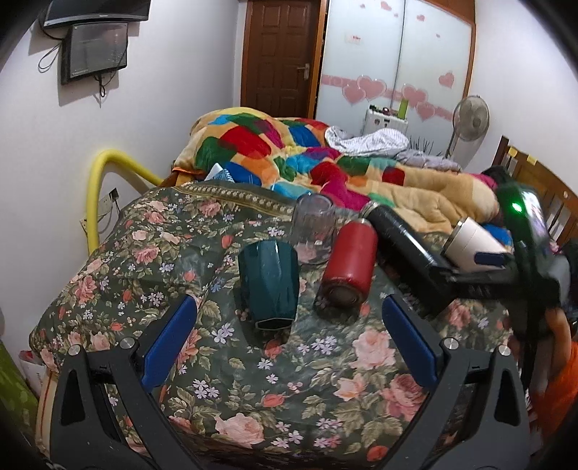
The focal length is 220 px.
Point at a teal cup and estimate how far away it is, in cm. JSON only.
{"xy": [269, 284], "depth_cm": 22.3}
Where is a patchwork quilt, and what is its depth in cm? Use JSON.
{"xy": [289, 152], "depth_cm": 85.1}
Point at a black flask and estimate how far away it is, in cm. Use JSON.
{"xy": [401, 246], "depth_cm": 28.7}
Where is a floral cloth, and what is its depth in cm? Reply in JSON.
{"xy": [252, 379], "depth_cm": 19.6}
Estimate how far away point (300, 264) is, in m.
0.322
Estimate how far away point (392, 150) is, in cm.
77.9
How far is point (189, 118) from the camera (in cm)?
160.3
